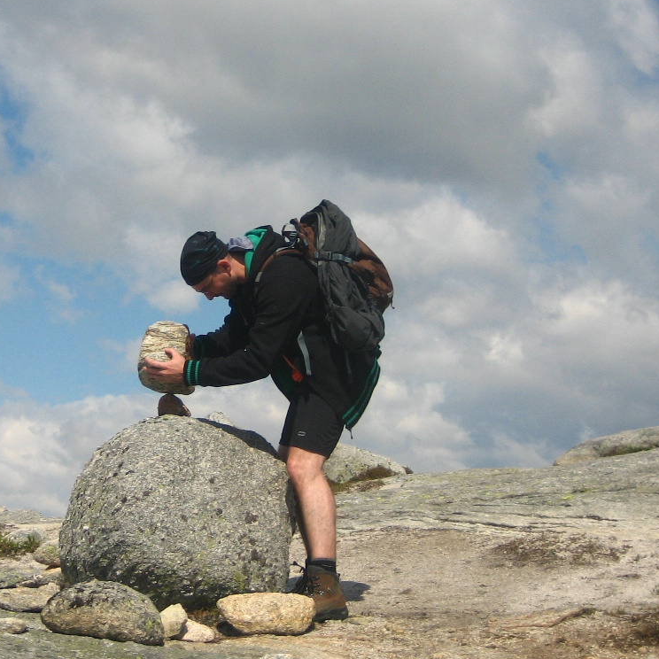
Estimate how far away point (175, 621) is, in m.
6.562
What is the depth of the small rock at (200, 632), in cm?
659.8
